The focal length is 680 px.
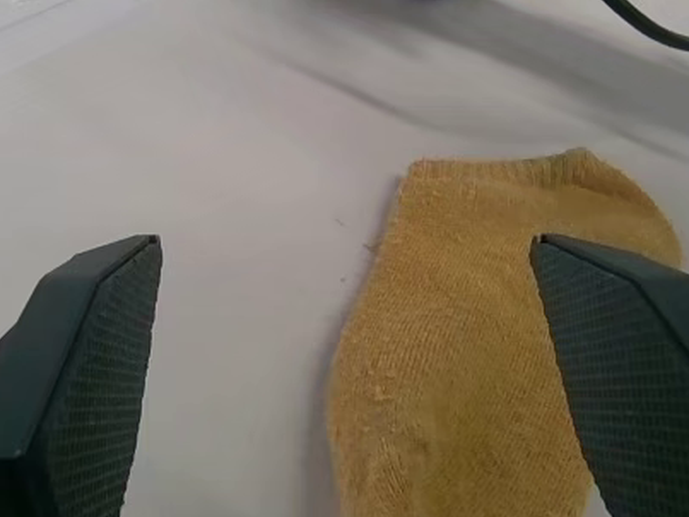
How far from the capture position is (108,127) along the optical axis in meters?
0.241

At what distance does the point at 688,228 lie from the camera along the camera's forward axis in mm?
247

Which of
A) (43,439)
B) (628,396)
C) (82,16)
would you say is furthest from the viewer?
(82,16)

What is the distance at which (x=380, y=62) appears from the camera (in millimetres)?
301

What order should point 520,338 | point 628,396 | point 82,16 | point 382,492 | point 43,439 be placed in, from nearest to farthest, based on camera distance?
point 43,439 → point 628,396 → point 382,492 → point 520,338 → point 82,16

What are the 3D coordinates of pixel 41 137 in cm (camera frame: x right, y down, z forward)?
(-10.8, -4.3, 23.2)

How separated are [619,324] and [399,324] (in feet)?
0.334

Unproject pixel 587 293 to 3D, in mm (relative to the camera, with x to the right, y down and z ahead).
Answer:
(31, 4, 91)

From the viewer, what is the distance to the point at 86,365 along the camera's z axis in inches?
2.73

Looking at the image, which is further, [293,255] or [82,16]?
[82,16]

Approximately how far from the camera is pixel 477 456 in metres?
0.160

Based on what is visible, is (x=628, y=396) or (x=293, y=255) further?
(x=293, y=255)

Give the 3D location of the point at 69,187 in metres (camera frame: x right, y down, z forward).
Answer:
(-0.091, -0.023, 0.216)

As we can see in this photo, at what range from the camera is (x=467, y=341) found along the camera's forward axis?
0.183 m

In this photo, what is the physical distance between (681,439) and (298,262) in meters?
0.146

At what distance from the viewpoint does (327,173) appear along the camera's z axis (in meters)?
0.241

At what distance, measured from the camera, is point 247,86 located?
273 millimetres

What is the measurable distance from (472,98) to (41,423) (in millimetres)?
257

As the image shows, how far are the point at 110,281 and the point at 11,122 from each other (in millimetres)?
188

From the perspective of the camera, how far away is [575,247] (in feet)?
0.318

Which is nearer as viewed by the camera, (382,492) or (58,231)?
(382,492)

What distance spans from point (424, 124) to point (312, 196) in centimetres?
6.7

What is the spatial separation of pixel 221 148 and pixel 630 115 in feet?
0.578
